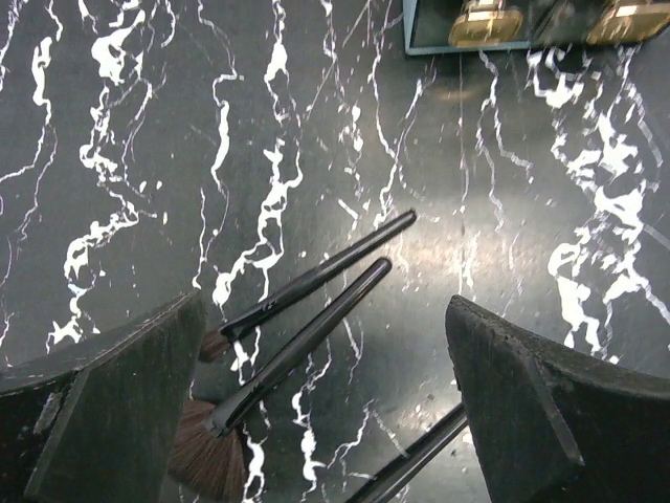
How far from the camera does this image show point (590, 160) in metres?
0.259

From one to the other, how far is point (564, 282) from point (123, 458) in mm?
251

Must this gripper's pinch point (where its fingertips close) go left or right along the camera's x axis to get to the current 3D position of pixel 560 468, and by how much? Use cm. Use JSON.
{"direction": "right", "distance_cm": 4.5}

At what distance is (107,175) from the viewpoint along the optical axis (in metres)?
0.284

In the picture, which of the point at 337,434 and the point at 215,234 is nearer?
the point at 337,434

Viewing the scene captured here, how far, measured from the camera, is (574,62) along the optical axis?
268 millimetres

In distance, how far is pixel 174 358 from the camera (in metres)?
0.122

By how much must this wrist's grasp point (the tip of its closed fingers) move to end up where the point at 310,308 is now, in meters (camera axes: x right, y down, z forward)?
(-0.009, 0.016, 0.112)

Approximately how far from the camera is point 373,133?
0.273m

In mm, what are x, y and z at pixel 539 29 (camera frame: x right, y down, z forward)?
(130, -137, 247)

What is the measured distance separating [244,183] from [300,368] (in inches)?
4.96

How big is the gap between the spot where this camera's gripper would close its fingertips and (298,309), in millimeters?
115

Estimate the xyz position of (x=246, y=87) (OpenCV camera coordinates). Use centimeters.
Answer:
(-5.6, -11.6, 28.5)

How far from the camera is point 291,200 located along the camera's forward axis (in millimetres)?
271

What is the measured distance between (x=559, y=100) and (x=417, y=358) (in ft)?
0.630

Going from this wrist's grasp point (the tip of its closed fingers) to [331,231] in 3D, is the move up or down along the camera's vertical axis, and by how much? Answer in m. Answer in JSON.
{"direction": "up", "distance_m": 0.034}

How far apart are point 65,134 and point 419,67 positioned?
0.254m

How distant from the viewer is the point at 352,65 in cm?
28.1

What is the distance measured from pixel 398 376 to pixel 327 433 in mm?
56

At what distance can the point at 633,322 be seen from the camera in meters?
0.244

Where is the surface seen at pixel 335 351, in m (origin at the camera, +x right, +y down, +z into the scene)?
(0.005, 0.061, 0.256)

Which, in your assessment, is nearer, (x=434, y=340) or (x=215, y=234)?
(x=434, y=340)

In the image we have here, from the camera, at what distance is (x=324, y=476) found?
247 mm

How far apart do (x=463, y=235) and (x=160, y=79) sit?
0.236 meters

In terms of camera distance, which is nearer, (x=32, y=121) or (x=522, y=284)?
(x=522, y=284)
